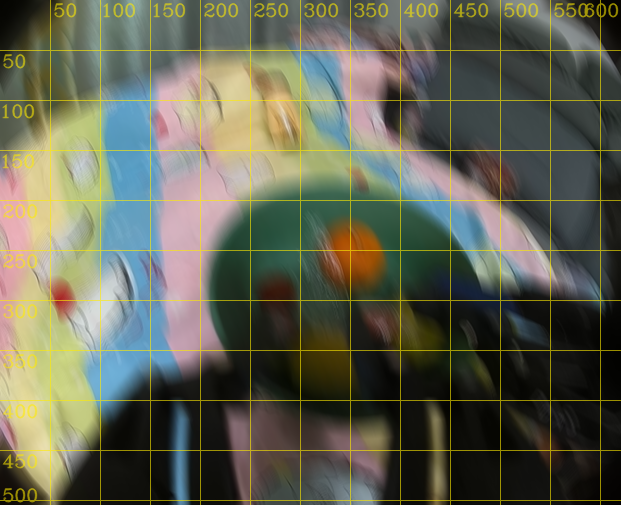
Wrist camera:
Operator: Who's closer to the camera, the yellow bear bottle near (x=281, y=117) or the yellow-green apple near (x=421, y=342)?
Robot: the yellow-green apple
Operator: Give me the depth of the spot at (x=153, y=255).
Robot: about 25.0 centimetres
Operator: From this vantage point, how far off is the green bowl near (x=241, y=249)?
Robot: about 18.6 centimetres
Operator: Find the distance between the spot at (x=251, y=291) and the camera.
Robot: about 20.2 centimetres
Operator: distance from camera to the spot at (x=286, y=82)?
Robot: about 39.5 centimetres
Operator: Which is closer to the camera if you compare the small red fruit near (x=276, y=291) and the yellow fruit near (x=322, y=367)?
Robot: the yellow fruit
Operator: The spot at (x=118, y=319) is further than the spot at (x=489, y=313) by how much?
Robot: about 10.6 centimetres
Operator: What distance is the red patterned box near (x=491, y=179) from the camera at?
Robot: about 42.5 centimetres
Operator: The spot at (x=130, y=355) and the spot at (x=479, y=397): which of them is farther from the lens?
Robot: the spot at (x=130, y=355)
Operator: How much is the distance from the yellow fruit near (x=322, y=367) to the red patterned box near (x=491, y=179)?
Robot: about 56.6 centimetres
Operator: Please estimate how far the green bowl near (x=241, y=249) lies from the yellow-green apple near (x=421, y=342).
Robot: about 15.8 centimetres
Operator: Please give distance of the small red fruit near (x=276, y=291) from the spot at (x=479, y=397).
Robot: about 17.2 centimetres
